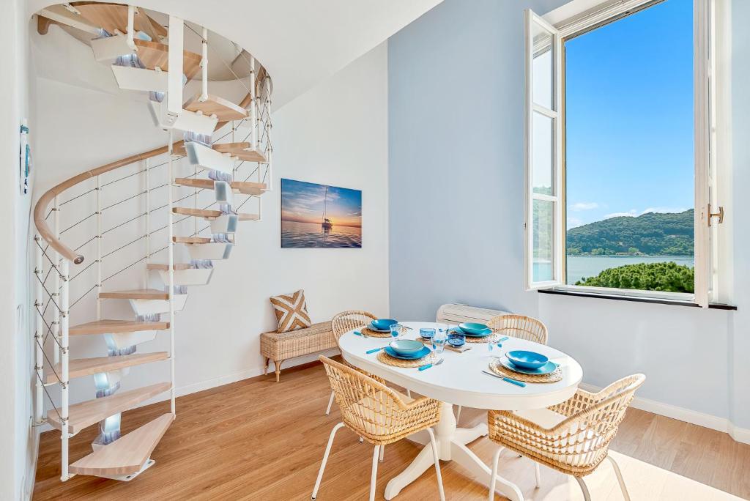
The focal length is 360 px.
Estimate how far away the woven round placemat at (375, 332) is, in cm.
238.5
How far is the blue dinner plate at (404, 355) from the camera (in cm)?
190.7
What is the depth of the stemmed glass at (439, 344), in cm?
201.8
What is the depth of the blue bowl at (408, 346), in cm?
196.7
